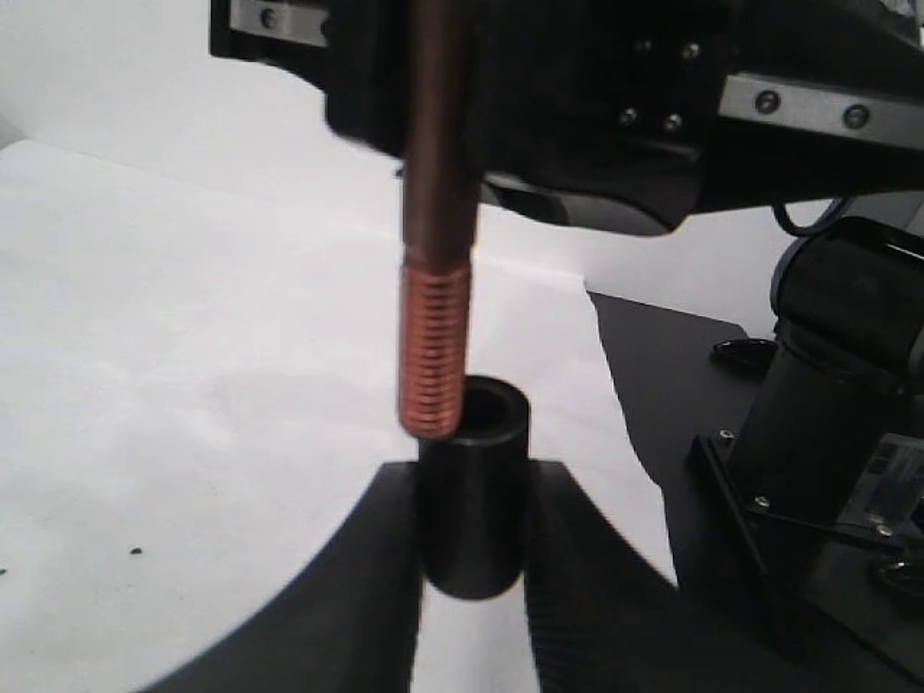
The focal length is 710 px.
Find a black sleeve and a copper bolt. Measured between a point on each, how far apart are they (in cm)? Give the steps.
Black sleeve: pixel (472, 477), depth: about 10.4 cm
Copper bolt: pixel (433, 259), depth: about 8.5 cm
Gap in the image plane: about 3.1 cm
Depth gap = 10.4 - 8.5 = 1.9 cm
Straight-line distance = sqrt(gap in the image plane^2 + depth gap^2) = sqrt(3.1^2 + 1.9^2) = 3.6 cm
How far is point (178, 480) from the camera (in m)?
0.326
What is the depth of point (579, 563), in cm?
8.3
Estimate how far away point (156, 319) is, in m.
0.454
